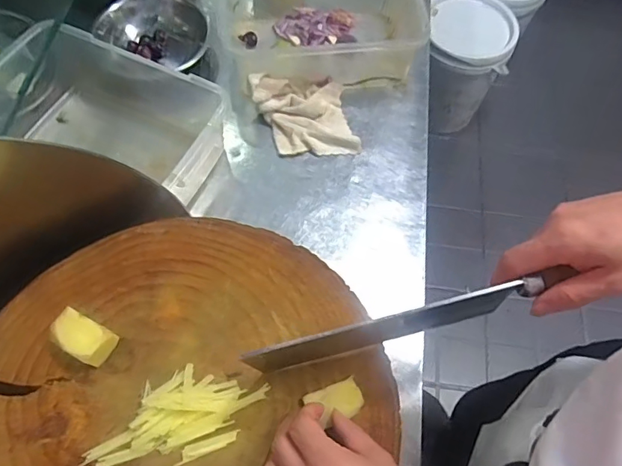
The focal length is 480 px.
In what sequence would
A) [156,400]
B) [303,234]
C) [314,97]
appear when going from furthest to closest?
1. [314,97]
2. [303,234]
3. [156,400]

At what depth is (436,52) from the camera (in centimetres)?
141.9

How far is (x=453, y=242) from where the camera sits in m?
1.495

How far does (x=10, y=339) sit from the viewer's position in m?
0.465

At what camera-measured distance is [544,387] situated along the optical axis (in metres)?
0.500

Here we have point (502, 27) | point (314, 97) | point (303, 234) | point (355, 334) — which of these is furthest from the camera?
point (502, 27)

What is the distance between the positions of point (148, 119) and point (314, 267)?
41.0 centimetres

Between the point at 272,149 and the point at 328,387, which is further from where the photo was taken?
the point at 272,149

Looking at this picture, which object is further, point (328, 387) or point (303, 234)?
point (303, 234)

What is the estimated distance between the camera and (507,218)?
59.32 inches

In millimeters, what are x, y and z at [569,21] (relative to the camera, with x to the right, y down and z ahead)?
(1082, -875, 2021)

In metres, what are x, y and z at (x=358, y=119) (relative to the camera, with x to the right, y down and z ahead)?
(0.076, -0.178, 0.767)

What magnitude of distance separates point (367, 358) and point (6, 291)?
0.427 m

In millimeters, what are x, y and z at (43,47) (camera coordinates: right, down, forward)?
(-378, -260, 696)

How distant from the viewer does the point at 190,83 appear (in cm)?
66.8

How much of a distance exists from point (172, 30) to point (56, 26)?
0.602 ft

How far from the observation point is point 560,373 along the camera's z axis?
50.4cm

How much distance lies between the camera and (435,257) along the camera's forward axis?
147.9cm

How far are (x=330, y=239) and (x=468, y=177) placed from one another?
47.63 inches

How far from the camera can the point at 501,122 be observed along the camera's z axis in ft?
7.042

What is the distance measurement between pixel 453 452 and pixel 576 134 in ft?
5.541

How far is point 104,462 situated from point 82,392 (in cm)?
6.9

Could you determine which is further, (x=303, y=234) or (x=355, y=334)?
(x=303, y=234)
